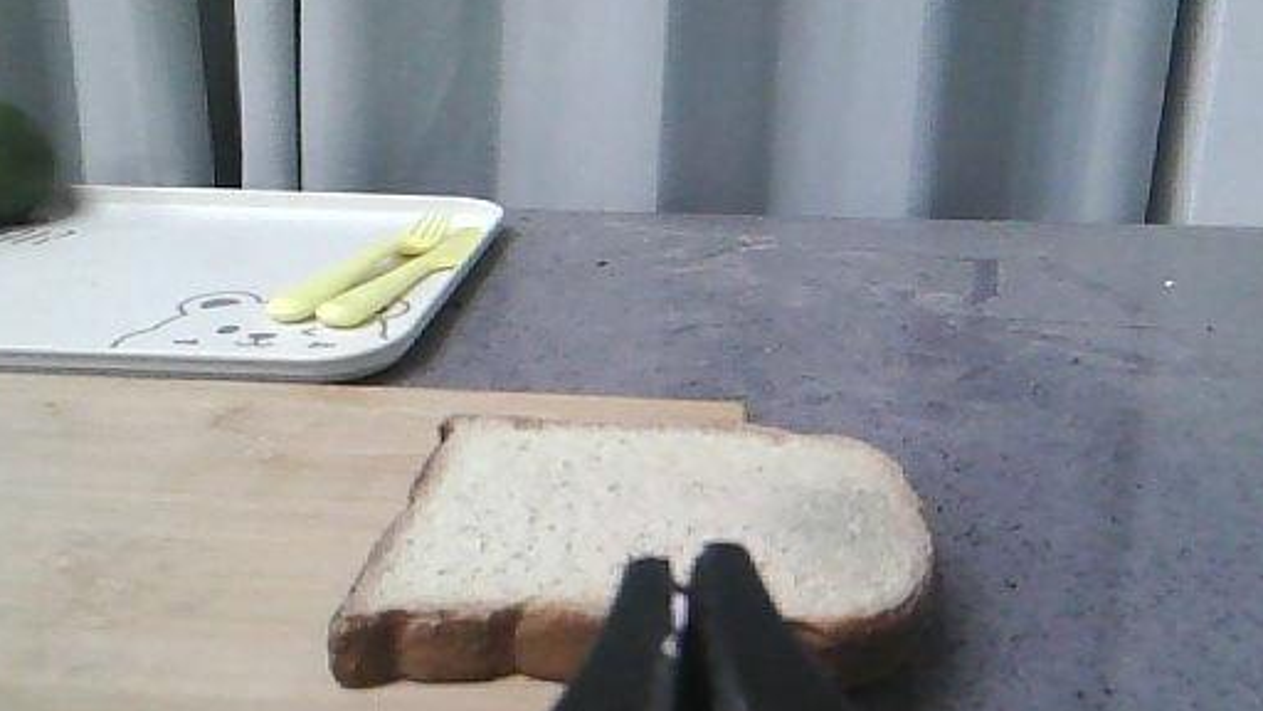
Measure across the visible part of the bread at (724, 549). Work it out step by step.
Real span ≈ 13.8 cm
Endpoints: (370, 551), (930, 549)
Span in the image = sqrt((930 - 370)^2 + (551 - 549)^2) = 560 px
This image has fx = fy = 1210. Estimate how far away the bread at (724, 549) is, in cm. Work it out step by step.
Distance = focal length * real span / span in the image = 1210 * 13.8 / 560 = 29.8 cm
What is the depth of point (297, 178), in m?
0.78
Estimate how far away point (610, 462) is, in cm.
34.4
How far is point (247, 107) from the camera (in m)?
0.76
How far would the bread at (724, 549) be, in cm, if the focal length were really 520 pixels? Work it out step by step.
Distance = focal length * real span / span in the image = 520 * 13.8 / 560 = 12.8 cm
